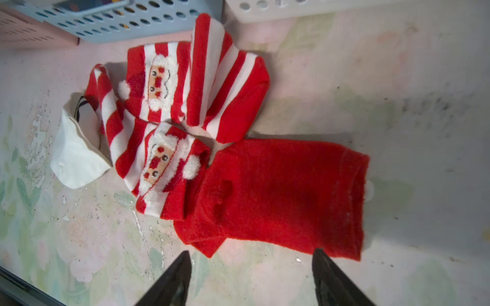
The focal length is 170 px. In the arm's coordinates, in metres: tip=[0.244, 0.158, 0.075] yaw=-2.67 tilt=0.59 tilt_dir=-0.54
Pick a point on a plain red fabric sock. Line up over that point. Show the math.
Plain red fabric sock: at (281, 191)
Going straight down, the gripper lands at: (267, 227)
Offset right in the picture ≈ 0.011 m
Offset up in the picture ≈ 0.027 m
Picture right, in the arm's axes = (cos(yaw), sin(yaw)) = (cos(-2.67), sin(-2.67)) = (-0.891, -0.454)
Picture up, in the arm's axes = (-sin(yaw), cos(yaw)) = (0.454, -0.891)
Move = offset right × picture right + offset up × picture up = 0.011 × (-0.891, -0.454) + 0.027 × (0.454, -0.891) = (0.002, -0.029) m
New position = tip + move = (0.244, 0.158) + (0.002, -0.029) = (0.246, 0.129) m
Length of the move = √(0.002² + (-0.029)²) = 0.029 m
Already lined up (within 0.02 m)? 0.029 ≥ 0.02, so no
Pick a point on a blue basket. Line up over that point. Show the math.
Blue basket: at (126, 19)
Going straight down, the gripper lands at: (267, 227)
Offset right in the picture ≈ -0.137 m
Offset up in the picture ≈ 0.179 m
Picture right, in the arm's axes = (cos(yaw), sin(yaw)) = (cos(-2.67), sin(-2.67)) = (-0.891, -0.454)
Picture up, in the arm's axes = (-sin(yaw), cos(yaw)) = (0.454, -0.891)
Move = offset right × picture right + offset up × picture up = -0.137 × (-0.891, -0.454) + 0.179 × (0.454, -0.891) = (0.203, -0.097) m
New position = tip + move = (0.244, 0.158) + (0.203, -0.097) = (0.447, 0.061) m
Length of the move = √(0.203² + (-0.097)²) = 0.225 m
Already lined up (within 0.02 m)? 0.225 ≥ 0.02, so no
